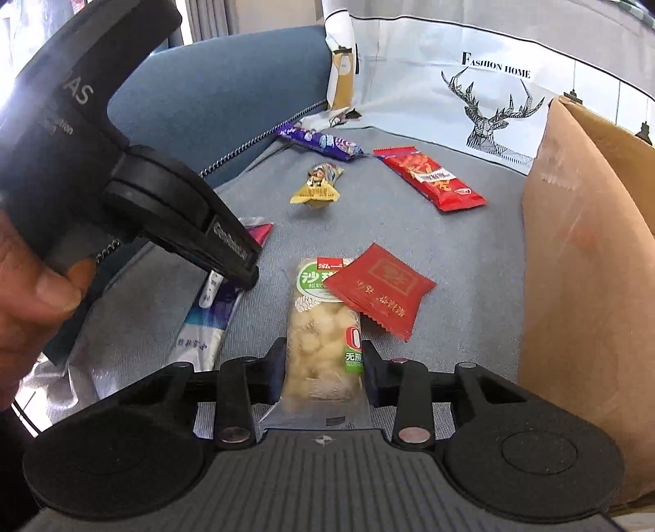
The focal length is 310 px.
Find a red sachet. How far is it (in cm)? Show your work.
Location: (376, 285)
Opposite edges: (348, 265), (417, 311)
Apparent size = √((417 − 348)² + (311 − 265)²) = 83 px
True size ≈ 4.9 cm
Depth = focal length × true size ÷ apparent size = 310 × 4.9 ÷ 83 = 18.3 cm
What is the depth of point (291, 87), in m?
0.37
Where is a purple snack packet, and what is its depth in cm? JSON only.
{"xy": [333, 146], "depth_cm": 34.7}
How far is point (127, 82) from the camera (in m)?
0.18
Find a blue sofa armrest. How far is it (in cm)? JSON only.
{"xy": [194, 102], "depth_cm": 24.2}
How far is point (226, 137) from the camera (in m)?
0.30
